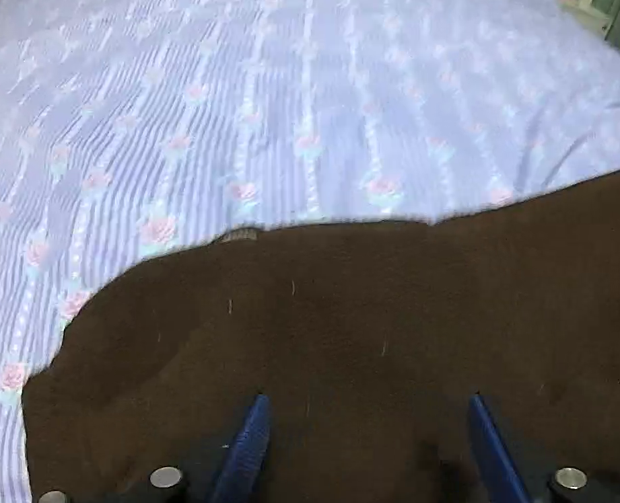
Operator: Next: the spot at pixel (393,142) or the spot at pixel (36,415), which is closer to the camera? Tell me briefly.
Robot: The nearer one is the spot at pixel (36,415).
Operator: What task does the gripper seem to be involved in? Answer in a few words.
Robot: Handling or folding cloth
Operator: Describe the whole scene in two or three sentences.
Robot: A dark brown piece of fabric lies on a pale purple-blue striped cloth decorated with pink flowers. Two blue gripper fingers with dark mounts reach in from the bottom edge, over the brown fabric. A small bit of something greenish shows in the top right corner.
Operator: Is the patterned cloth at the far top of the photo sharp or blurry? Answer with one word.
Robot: Blurry
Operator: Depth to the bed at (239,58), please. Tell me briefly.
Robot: Maybe 389 mm.
